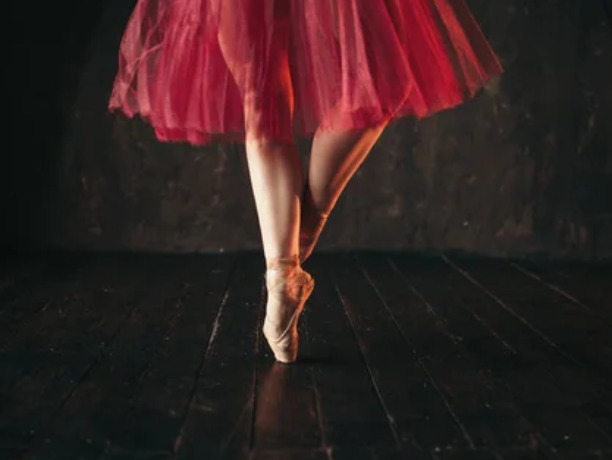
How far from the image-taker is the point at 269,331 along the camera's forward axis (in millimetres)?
1726

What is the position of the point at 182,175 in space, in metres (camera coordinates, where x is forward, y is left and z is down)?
(3.11, 0.41, -0.18)

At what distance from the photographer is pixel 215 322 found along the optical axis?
2.10 meters

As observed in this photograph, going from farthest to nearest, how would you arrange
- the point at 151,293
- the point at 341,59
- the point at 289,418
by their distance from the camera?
the point at 151,293 > the point at 341,59 > the point at 289,418

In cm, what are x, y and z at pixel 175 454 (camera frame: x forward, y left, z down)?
(123, 17, 29)

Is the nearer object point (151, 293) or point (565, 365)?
point (565, 365)

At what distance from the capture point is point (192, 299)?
2.37 metres

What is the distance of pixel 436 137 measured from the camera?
3.12m

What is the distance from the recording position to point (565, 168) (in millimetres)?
3118

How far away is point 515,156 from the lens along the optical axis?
10.2ft

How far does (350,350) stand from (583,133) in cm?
160

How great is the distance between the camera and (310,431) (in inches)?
52.8

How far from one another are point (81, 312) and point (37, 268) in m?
0.66

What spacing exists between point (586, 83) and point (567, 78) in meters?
0.06

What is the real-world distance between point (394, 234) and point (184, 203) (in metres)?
0.70

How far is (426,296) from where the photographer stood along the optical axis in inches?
96.1

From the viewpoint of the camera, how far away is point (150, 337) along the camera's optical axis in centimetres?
194

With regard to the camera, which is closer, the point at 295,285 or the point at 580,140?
the point at 295,285

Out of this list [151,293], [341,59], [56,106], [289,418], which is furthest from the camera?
[56,106]

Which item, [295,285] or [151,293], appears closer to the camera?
[295,285]

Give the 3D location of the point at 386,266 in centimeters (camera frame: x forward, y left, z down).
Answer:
(289, -25, 11)

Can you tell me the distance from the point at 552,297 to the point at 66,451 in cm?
157

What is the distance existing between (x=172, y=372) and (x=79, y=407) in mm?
250
